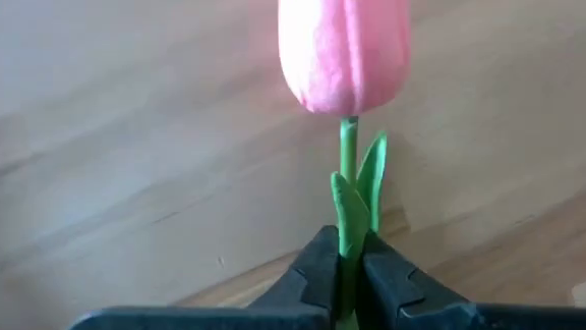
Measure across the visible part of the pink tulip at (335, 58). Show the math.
Physical size ≈ 3.0 cm
Edges: (281, 58), (409, 58)
Size in the image = 409 − 281 = 128 px
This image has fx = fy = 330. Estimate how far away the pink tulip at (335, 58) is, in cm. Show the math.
Distance = focal length × physical size ÷ size in the image = 330 × 3.0 ÷ 128 = 7.7 cm
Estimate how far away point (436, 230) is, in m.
0.117
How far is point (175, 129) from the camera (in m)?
0.106
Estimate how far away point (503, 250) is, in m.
0.120
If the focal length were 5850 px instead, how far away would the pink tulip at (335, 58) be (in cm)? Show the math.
Distance = focal length × physical size ÷ size in the image = 5850 × 3.0 ÷ 128 = 137.1 cm
